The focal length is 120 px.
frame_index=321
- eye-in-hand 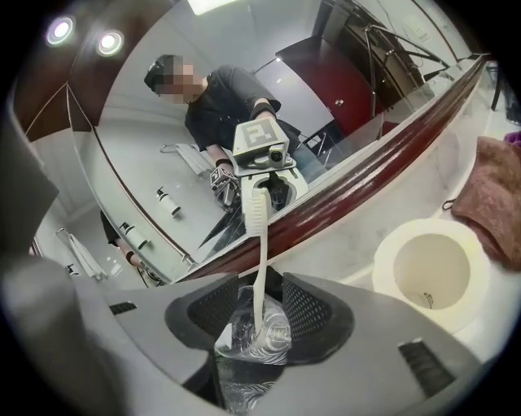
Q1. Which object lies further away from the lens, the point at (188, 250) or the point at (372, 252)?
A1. Out of the point at (188, 250) and the point at (372, 252), the one further from the camera is the point at (188, 250).

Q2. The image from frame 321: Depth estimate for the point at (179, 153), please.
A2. From where the picture was taken, the point at (179, 153) is about 922mm away.

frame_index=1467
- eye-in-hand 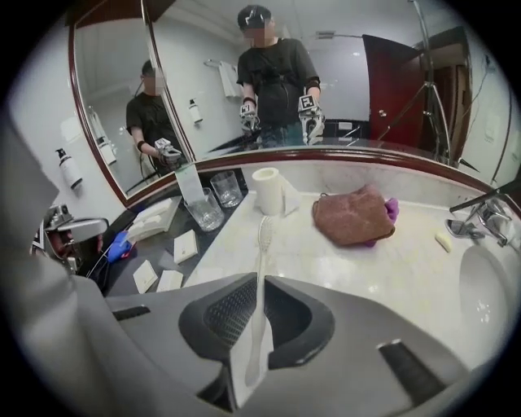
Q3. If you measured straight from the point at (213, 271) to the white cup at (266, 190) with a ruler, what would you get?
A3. From the point at (213, 271) to the white cup at (266, 190) it is 206mm.

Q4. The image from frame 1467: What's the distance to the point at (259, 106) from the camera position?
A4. The estimated depth of the point at (259, 106) from the camera is 671mm.

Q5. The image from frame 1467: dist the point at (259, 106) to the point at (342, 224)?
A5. Straight-line distance, the point at (259, 106) to the point at (342, 224): 875mm.

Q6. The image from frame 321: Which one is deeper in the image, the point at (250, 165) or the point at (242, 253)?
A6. Between the point at (242, 253) and the point at (250, 165), the object deeper in the scene is the point at (250, 165).

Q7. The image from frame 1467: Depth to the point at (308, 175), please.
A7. Relative to the camera, the point at (308, 175) sits at a depth of 315mm.

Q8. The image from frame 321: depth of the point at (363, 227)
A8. The camera depth at the point at (363, 227) is 96mm.

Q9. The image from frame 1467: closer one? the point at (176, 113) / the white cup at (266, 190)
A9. Comparing the point at (176, 113) and the white cup at (266, 190), the smaller distance from the camera belongs to the white cup at (266, 190).

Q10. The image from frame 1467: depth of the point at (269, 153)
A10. The camera is separated from the point at (269, 153) by 316mm.

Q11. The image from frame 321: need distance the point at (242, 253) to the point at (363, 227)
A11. Going straight from the point at (242, 253) to the point at (363, 227) covers 127mm.

